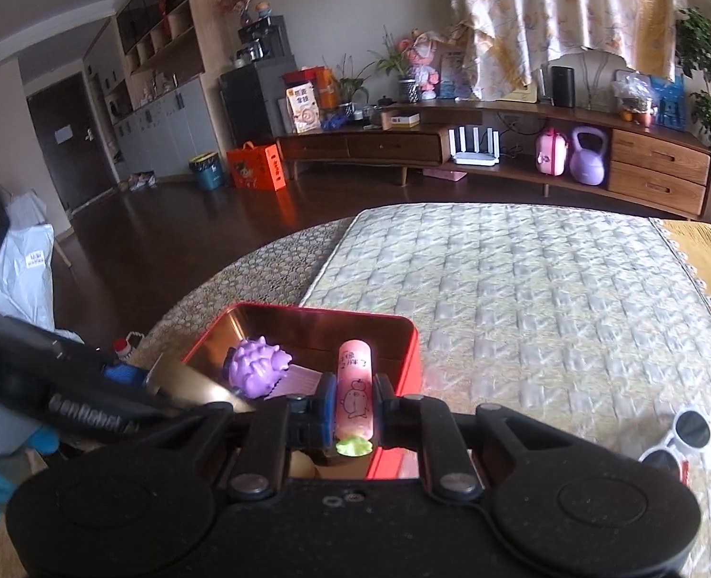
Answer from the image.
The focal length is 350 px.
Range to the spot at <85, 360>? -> 0.160 meters
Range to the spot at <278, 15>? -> 1.915 meters
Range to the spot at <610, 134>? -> 1.115 meters
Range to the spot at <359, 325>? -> 0.290 meters
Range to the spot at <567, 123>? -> 1.282 meters
